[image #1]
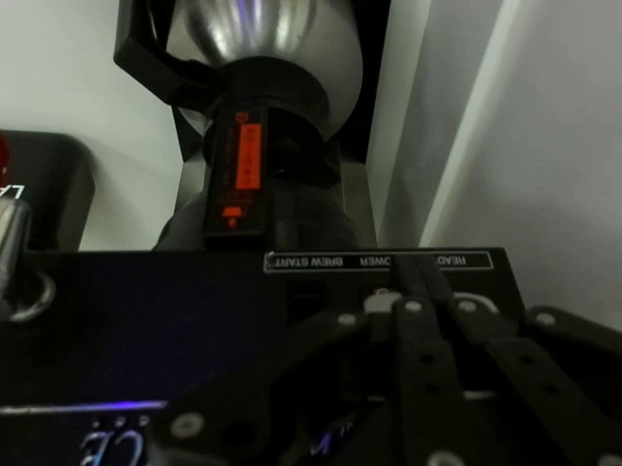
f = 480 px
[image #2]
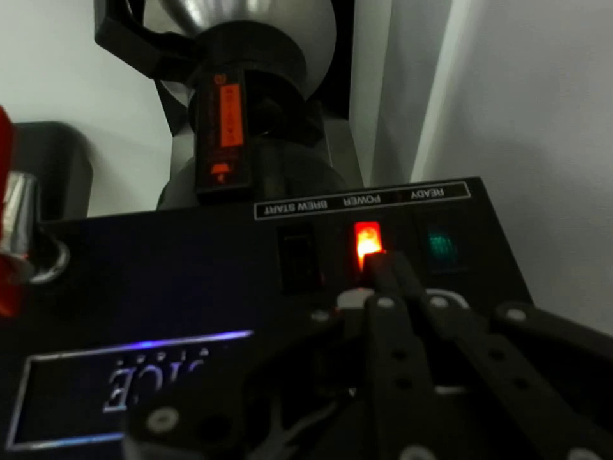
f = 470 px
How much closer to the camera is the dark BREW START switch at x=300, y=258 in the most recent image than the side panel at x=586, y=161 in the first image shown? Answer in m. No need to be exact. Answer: 0.06 m
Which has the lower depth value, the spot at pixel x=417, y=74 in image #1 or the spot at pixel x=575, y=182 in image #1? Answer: the spot at pixel x=575, y=182 in image #1
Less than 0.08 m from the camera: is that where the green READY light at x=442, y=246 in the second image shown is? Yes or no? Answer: no
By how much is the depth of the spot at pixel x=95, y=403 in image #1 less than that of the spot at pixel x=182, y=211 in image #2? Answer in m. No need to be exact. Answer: 0.05 m
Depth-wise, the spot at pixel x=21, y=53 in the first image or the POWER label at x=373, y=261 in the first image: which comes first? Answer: the POWER label at x=373, y=261 in the first image
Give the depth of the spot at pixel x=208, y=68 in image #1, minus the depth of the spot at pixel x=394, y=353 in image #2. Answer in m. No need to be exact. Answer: 0.24 m
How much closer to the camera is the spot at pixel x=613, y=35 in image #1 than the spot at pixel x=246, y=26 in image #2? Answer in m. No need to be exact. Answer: 0.13 m
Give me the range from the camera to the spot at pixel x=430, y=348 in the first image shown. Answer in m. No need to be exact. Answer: 0.10 m
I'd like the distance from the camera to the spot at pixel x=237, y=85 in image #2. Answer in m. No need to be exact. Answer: 0.23 m
